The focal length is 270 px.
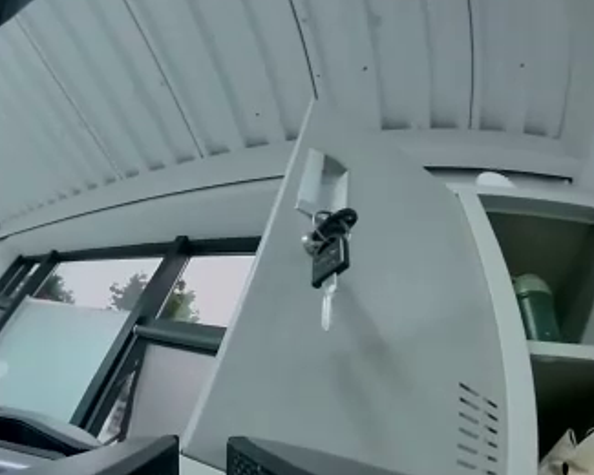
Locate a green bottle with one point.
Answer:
(540, 306)

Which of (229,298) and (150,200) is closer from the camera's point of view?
(229,298)

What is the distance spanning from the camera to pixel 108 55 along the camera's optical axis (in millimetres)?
1241

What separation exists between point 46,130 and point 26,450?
2.44 meters

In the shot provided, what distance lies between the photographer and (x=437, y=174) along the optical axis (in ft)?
4.29

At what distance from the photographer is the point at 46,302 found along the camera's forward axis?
1597 mm

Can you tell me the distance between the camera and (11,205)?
2.10 m

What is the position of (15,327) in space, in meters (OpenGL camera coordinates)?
(-2.274, -0.638, -1.420)

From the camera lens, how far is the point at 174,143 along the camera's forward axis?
1614 millimetres

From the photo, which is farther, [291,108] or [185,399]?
[291,108]

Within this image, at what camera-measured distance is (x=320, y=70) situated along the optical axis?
1302 mm

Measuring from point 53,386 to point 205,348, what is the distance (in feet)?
3.31

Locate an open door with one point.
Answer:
(397, 357)

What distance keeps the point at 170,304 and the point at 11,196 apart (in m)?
2.51

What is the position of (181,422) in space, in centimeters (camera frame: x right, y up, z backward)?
(-44.9, -77.8, -92.2)

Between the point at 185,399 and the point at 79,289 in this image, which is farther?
the point at 79,289

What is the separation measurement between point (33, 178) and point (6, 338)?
1512 mm

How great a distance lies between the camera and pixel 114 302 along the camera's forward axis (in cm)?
148.8

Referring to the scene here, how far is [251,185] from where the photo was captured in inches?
58.01
